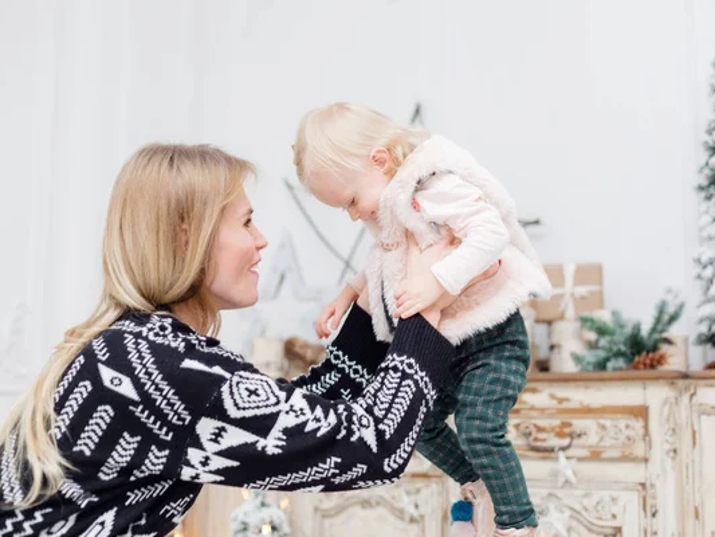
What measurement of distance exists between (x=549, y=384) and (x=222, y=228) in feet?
5.34

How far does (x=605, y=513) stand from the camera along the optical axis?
2.71m

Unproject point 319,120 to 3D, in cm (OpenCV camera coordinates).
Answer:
(-7, -26, 167)

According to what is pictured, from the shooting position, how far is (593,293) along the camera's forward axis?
3148 mm

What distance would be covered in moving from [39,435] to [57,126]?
7.89 ft

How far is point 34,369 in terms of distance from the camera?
330cm

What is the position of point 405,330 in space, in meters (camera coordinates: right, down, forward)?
(0.07, 0.09, 1.37)

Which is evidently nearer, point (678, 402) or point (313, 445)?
point (313, 445)

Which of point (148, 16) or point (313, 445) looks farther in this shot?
point (148, 16)

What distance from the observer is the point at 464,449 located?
5.20 ft

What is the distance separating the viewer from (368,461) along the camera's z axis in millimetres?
1281

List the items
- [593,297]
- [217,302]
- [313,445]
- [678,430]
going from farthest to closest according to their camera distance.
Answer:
[593,297], [678,430], [217,302], [313,445]

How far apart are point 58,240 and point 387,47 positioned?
4.90 feet

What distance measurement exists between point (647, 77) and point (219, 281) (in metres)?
2.39

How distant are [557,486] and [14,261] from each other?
1992mm

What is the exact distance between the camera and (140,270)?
1.37 meters

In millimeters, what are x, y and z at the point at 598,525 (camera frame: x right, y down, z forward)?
(699, 743, 2715)

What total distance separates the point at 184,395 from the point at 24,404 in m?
0.25

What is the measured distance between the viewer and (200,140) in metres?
4.08

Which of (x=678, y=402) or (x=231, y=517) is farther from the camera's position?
(x=231, y=517)

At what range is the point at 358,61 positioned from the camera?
3869mm

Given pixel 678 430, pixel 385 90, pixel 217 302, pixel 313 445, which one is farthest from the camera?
pixel 385 90

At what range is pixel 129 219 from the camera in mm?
1377
